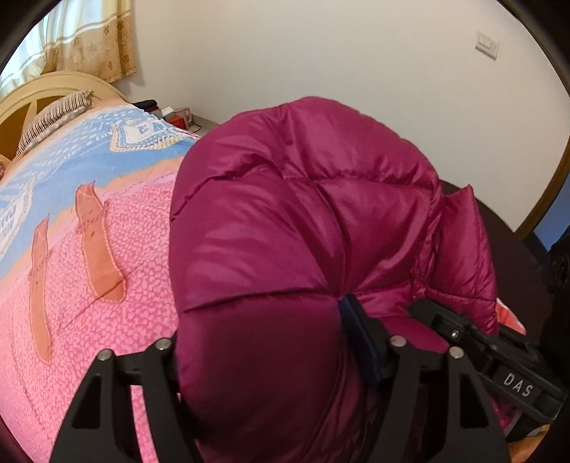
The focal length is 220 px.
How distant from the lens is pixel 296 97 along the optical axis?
0.959 meters

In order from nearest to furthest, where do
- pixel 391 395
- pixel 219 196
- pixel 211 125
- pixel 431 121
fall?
pixel 391 395, pixel 219 196, pixel 431 121, pixel 211 125

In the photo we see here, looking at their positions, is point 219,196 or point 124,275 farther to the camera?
point 124,275

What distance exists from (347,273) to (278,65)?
1.226m

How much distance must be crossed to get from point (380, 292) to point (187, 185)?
14.2 centimetres

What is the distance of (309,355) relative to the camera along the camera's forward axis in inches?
2.99

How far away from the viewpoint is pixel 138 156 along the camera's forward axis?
296 mm

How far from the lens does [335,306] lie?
100 mm

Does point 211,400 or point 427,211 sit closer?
point 211,400

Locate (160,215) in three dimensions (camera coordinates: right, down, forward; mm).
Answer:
(-122, -30, 201)

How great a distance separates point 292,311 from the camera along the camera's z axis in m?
0.085

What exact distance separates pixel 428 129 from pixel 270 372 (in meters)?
0.972

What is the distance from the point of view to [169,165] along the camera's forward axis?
0.912ft

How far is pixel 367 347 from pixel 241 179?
0.327 feet

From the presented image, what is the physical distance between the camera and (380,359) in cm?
6.5

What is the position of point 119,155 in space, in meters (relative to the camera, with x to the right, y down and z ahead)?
(-0.293, -0.164, 0.300)

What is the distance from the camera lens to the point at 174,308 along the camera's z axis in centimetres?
14.0
